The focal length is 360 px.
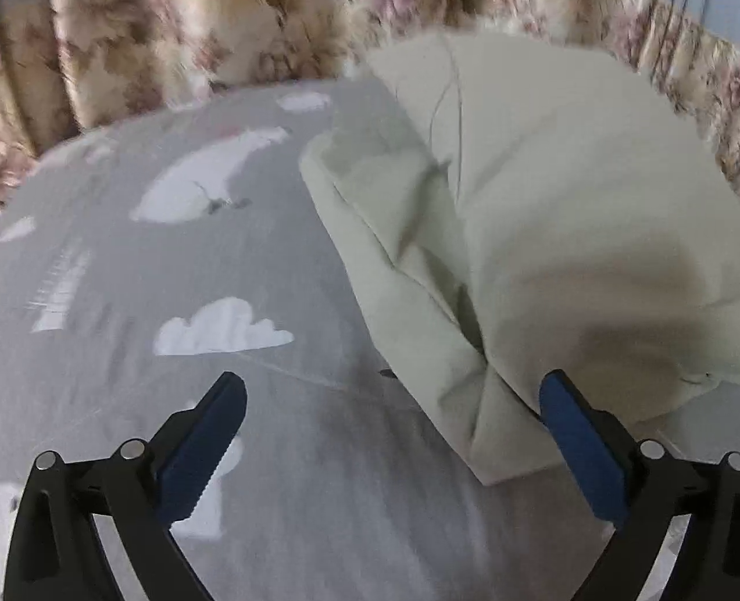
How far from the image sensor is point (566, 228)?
0.121 metres

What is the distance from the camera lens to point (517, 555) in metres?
0.110

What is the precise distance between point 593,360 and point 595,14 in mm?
730

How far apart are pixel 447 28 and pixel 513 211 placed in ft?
1.640

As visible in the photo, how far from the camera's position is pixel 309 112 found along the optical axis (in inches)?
13.27

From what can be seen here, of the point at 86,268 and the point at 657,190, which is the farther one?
the point at 86,268

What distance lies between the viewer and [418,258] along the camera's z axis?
0.473 feet

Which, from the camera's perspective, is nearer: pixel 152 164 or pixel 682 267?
pixel 682 267

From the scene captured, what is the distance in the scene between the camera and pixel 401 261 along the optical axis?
143 mm

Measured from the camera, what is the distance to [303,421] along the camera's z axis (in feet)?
0.491

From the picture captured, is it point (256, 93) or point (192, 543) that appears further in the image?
point (256, 93)

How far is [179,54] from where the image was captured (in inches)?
14.24

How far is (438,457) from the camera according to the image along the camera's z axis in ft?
0.460

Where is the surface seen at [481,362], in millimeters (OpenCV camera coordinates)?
(39, 22, 121)

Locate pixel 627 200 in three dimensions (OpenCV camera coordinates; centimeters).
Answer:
(10.5, -3.9, 11.4)

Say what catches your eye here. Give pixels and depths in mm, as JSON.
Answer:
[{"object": "bed", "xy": [169, 263], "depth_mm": 205}, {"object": "pale garment", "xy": [553, 228], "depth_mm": 123}]

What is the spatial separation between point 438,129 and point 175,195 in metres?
0.212

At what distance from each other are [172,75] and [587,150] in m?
0.562
